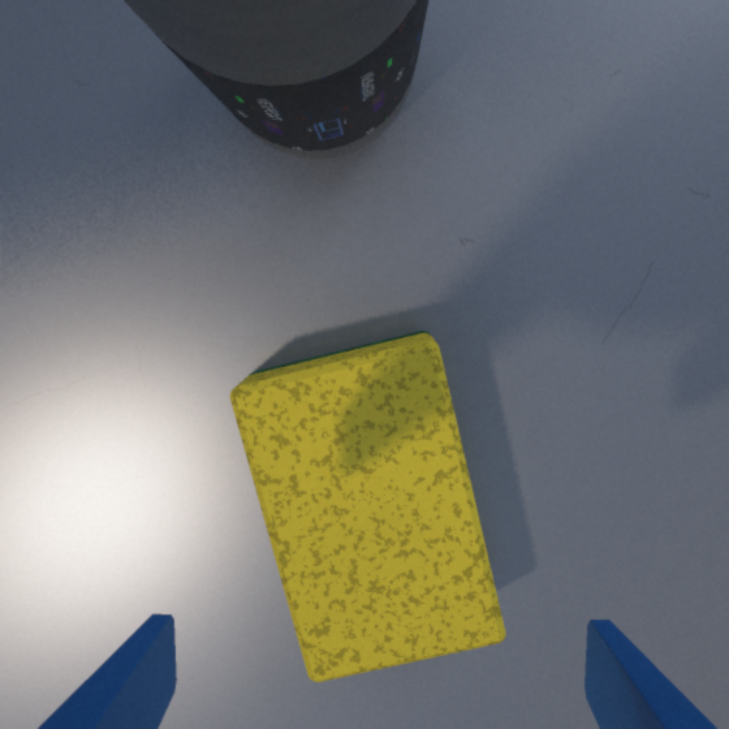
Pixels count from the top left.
Distance (point (423, 456), the sponge seen at (369, 507)) = 2.0 centimeters.
point (69, 143) distance from point (661, 132) = 17.0 centimeters.
distance from camera to the sponge seen at (369, 507) = 18.0 centimeters.
depth to point (423, 456) = 17.8 centimeters.
